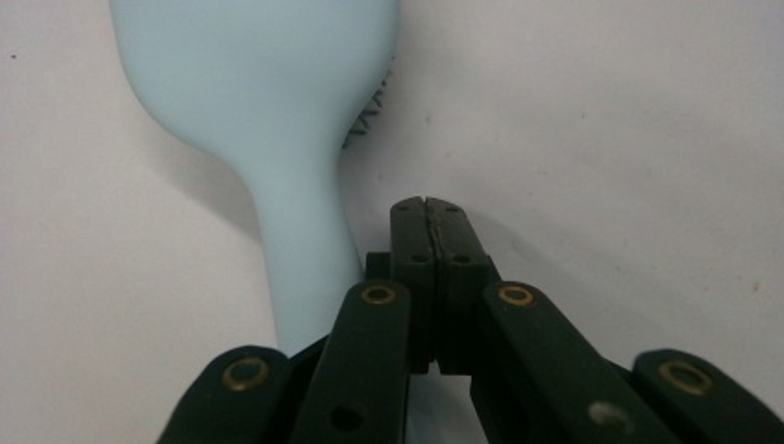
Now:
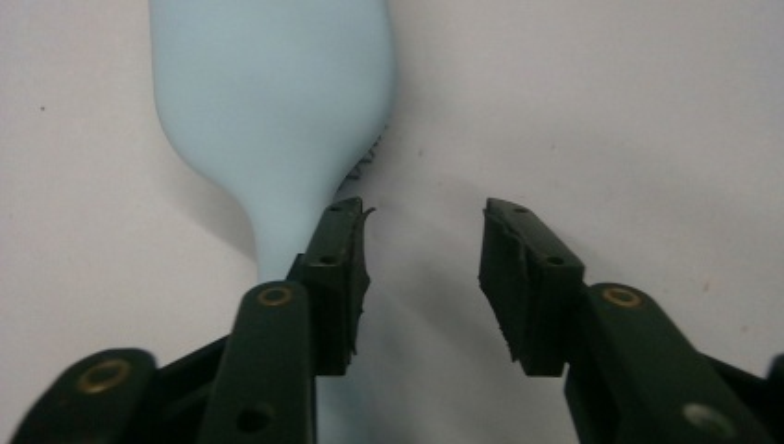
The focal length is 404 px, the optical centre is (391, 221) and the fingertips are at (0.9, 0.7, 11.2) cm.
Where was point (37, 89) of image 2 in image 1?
[8, 35]
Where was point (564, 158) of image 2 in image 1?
[594, 128]
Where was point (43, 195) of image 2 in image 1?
[15, 153]
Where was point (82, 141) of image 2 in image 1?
[56, 95]
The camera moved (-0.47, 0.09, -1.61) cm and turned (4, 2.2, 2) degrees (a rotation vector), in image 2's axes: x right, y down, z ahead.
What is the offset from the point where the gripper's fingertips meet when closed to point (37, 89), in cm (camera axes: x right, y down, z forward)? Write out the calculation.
In image 1: (8, 35)
Lens distortion: small
With the camera's turn undone = (8, 35) rotated by (-4, -2.2, -2) degrees = (-17, 76)
Shift in x = -17 − 37 = -54 px
Pixels from centre = -17 − 391 = -408 px
Depth = (focal length × move right − pixels from centre × move ahead) ÷ shift = (404 × (-0.47) − (-408) × (-1.61)) ÷ (-54) = (-189.88 − 656.88) ÷ (-54) = -846.76 ÷ (-54) = 15.7 cm
Right of the camera ≈ -13.9 cm
Down from the camera ≈ -5.2 cm
Offset = (right, down, depth) − fingertips = (-13.9, -5.2, 15.7) − (0.9, 0.7, 11.2) = (-14.8, -5.9, 4.5) cm
Would closing now pinch that exact spot? no
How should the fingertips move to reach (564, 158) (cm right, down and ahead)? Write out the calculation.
In image 1: (594, 128)
Lens distortion: small
With the camera's turn undone = (594, 128) rotated by (-4, -2.2, -2) degrees = (570, 152)
Shift in x = 570 − 564 = 6 px, too small to triangulate
Depth ≈ 13.8 cm
Right of the camera = (x − centre x) × depth ÷ focal length = (564 − 391) × 13.8 ÷ 404 = 5.9 cm
Down from the camera = (y − centre y) × depth ÷ focal length = (158 − 221) × 13.8 ÷ 404 = -2.2 cm
Offset = (right, down, depth) − fingertips = (5.9, -2.2, 13.8) − (0.9, 0.7, 11.2) = (5.0, -2.9, 2.6) cm
Would closing now pinch that exact spot? no
